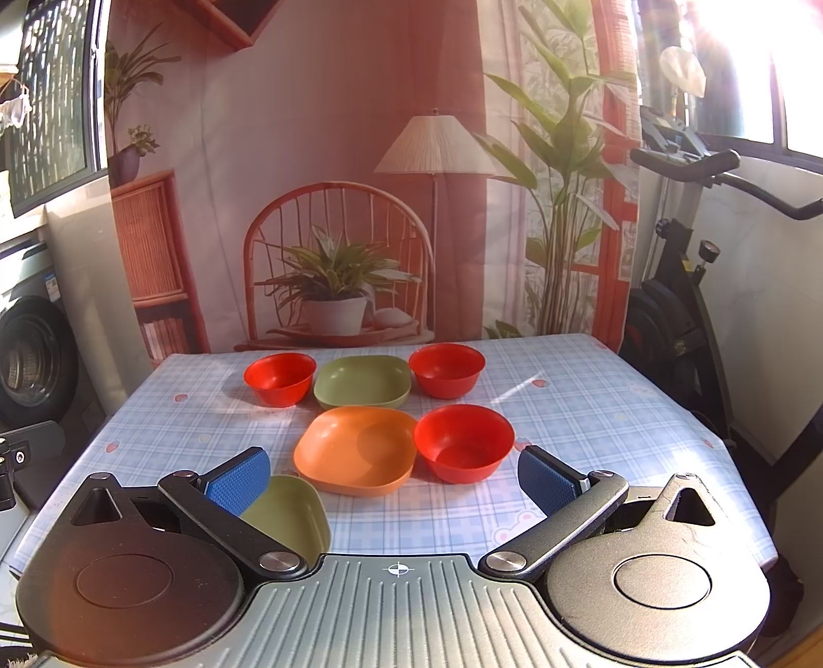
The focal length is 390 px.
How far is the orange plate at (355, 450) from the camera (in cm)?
48.6
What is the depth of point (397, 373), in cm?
62.8
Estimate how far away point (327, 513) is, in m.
0.402
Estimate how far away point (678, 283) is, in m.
0.748
